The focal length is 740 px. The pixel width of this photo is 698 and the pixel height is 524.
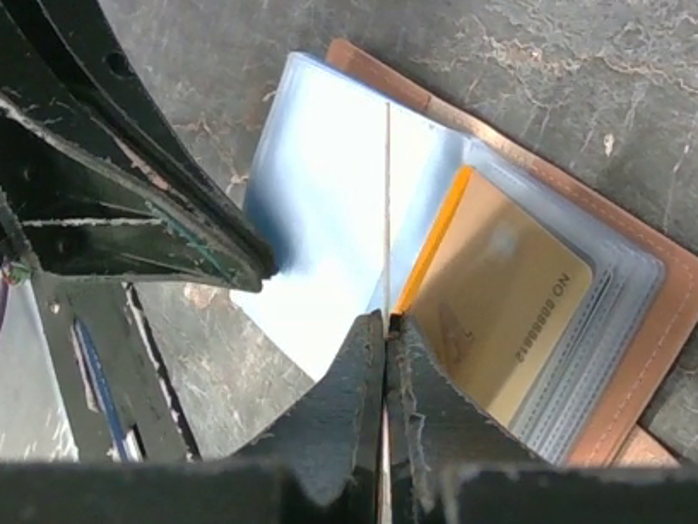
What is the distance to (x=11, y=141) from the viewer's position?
0.232 meters

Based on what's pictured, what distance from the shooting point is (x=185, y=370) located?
1.171 feet

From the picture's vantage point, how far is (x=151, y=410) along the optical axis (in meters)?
0.387

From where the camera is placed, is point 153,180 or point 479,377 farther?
point 153,180

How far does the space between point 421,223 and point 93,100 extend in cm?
10.8

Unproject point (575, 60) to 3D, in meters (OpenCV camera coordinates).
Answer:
(0.059, -0.052, 0.186)

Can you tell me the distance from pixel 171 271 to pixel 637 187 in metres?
0.149

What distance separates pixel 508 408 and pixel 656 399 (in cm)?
3.4

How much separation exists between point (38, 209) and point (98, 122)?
0.131 ft

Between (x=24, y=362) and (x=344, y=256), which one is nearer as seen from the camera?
(x=344, y=256)

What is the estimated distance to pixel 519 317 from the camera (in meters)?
0.177

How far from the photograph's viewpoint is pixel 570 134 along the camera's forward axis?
0.186 metres

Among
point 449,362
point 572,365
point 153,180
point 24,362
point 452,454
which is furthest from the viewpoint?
point 24,362

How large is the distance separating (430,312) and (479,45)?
8.0cm

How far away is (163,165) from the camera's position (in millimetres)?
232

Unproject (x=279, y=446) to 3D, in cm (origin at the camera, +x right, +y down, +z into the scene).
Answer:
(-0.7, 2.0, 8.2)

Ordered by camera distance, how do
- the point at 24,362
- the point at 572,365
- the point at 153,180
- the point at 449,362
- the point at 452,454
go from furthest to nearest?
the point at 24,362, the point at 153,180, the point at 449,362, the point at 572,365, the point at 452,454

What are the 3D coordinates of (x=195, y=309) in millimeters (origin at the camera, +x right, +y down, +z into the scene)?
(-71, 22, 351)

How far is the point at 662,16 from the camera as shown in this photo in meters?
0.167

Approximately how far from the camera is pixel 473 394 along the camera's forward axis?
0.188 metres

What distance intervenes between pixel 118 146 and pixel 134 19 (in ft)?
0.788

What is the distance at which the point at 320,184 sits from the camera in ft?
0.746
